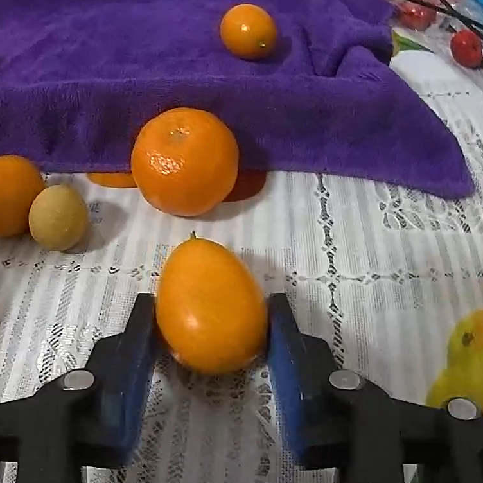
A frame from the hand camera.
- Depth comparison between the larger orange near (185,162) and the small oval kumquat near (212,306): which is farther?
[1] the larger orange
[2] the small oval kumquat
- 1
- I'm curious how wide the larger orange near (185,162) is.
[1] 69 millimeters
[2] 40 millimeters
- 2
